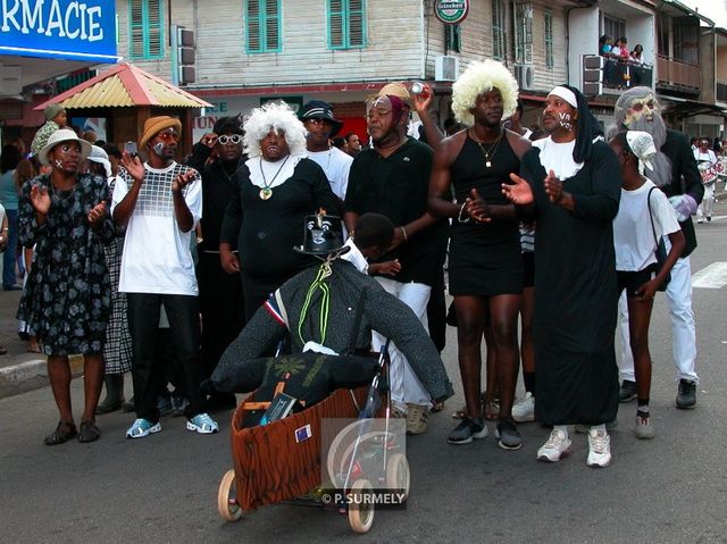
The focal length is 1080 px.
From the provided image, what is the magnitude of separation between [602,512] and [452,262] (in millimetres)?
1828

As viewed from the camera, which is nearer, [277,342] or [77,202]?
[277,342]

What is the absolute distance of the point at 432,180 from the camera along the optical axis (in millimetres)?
6301

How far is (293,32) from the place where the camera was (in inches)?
1077

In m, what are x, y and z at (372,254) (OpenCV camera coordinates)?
(0.04, -0.09, 5.48)

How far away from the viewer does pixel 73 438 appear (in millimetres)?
6801

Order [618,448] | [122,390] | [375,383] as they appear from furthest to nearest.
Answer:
[122,390]
[618,448]
[375,383]

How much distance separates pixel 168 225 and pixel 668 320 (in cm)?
586

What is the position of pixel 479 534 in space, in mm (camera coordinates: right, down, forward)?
(511, 1151, 4742)

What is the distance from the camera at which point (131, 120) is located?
15.5 meters

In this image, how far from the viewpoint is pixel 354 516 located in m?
4.66

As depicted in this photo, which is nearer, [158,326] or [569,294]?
[569,294]

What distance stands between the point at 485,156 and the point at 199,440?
2.45m

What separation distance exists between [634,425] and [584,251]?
149 cm

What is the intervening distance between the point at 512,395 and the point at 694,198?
74.9 inches

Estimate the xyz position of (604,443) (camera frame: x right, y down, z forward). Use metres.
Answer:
(1.29, 0.91, 5.77)

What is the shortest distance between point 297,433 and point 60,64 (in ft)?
27.6

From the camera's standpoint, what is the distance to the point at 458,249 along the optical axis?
6.25 metres

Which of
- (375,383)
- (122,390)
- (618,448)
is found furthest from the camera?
(122,390)

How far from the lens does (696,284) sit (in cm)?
1323

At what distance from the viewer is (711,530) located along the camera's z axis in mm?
4711

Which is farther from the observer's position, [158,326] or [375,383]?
[158,326]

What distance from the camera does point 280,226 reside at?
21.0 ft
